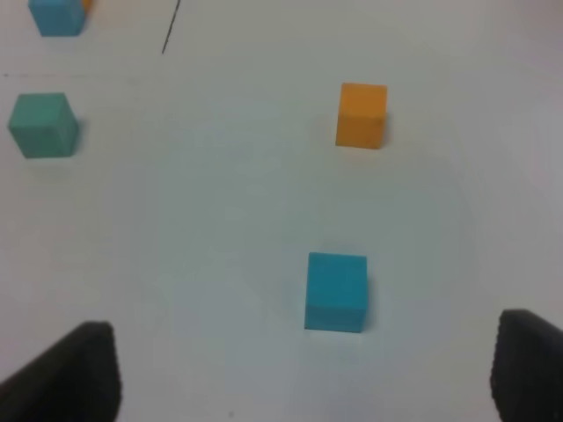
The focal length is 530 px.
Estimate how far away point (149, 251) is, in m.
0.427
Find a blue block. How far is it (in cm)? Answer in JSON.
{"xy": [336, 293], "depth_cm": 36.0}
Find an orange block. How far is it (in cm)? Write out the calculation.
Location: (361, 116)
Edges: (359, 148), (365, 84)
Apparent size = √((365 − 359)² + (148 − 84)²) = 64 px
True size ≈ 5.7 cm
Depth = focal length × true size / apparent size = 530 × 5.7 / 64 = 47.2 cm
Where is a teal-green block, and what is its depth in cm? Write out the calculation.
Location: (42, 125)
Edges: (9, 127), (78, 124)
Apparent size = √((78 − 9)² + (127 − 124)²) = 69 px
True size ≈ 6.3 cm
Depth = focal length × true size / apparent size = 530 × 6.3 / 69 = 48.4 cm
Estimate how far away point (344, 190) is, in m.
0.463
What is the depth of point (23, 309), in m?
0.397
